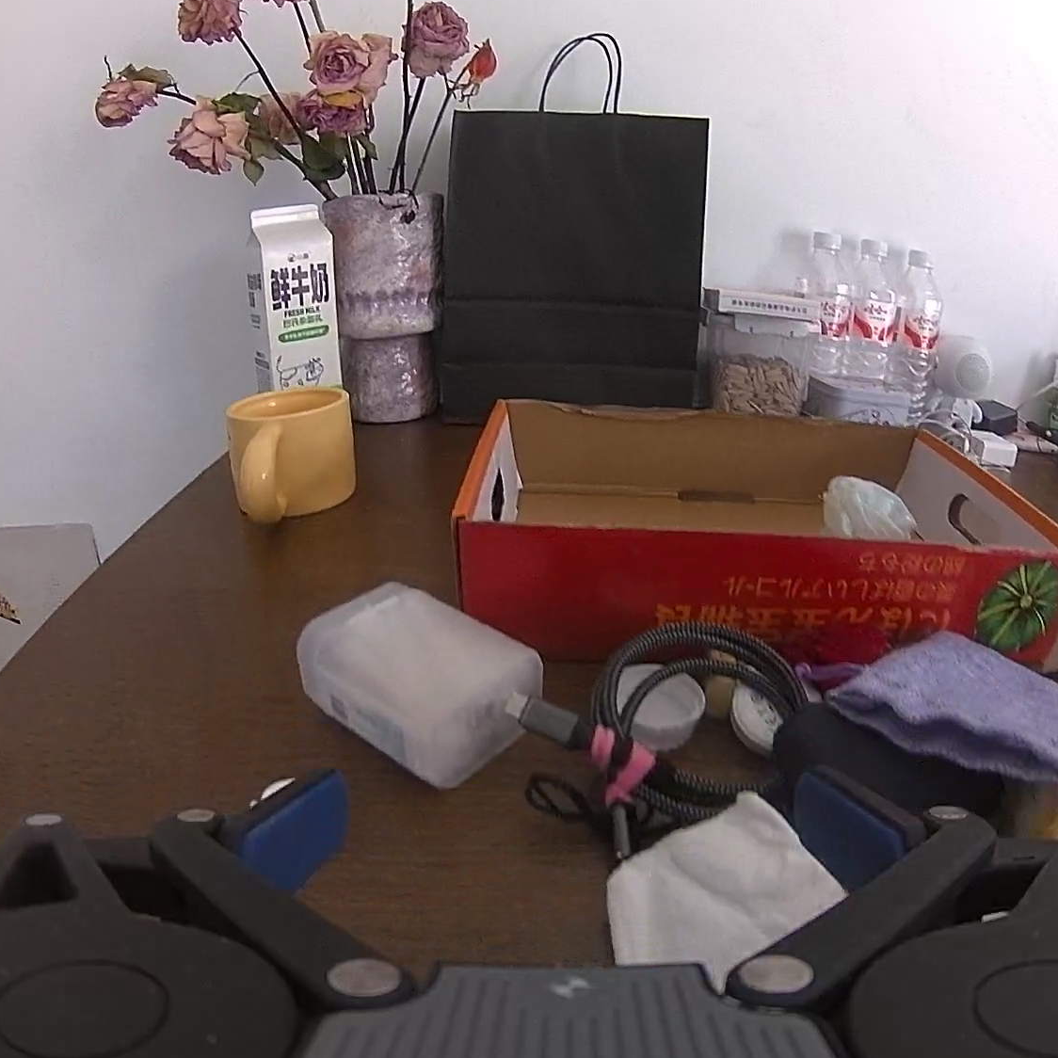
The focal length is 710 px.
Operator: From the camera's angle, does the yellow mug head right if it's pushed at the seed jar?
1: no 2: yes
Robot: 2
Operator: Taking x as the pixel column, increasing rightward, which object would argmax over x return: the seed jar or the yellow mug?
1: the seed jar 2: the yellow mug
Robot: 1
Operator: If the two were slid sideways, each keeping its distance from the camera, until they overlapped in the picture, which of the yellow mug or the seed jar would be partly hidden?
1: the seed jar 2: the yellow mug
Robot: 1
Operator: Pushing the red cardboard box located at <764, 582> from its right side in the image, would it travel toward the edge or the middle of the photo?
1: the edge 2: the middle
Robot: 2
